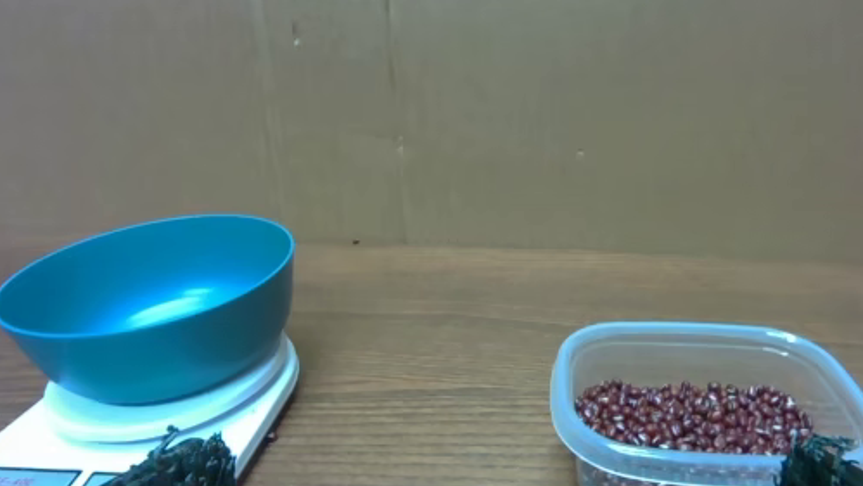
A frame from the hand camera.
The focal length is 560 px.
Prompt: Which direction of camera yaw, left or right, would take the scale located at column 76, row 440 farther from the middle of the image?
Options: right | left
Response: right

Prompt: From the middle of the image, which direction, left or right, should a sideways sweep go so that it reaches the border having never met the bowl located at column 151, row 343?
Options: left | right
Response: right

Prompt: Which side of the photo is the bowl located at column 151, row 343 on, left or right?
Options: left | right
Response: left

